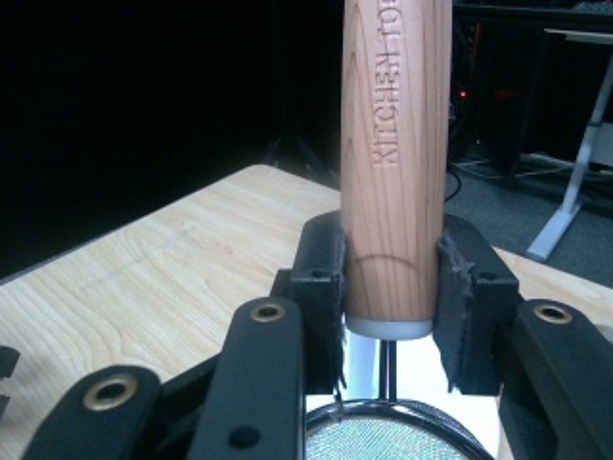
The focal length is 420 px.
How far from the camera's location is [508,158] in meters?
1.678

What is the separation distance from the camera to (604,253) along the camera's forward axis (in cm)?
132.4

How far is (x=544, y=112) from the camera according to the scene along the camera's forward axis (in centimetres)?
175.6

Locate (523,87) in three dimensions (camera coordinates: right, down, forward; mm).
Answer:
(820, -539, 1495)

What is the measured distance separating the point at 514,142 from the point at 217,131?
1.152 m

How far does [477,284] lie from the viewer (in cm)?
7.1

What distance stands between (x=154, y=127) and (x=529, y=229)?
1.309m

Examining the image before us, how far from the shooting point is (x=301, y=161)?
155.1 centimetres

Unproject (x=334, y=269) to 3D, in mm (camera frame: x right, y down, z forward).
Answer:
(5, 7, 78)

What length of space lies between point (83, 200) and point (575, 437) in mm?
1283

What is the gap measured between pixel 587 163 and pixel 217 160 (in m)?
1.277

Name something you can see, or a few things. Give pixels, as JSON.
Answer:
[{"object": "mesh bowl", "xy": [389, 436]}]

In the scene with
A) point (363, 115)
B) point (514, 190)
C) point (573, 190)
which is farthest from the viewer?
point (514, 190)

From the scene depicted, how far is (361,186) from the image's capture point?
0.090 m

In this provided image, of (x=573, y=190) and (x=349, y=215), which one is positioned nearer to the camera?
(x=349, y=215)

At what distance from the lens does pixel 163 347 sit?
40.1cm

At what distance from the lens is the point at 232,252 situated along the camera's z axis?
1.698ft

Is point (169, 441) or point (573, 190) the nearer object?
point (169, 441)
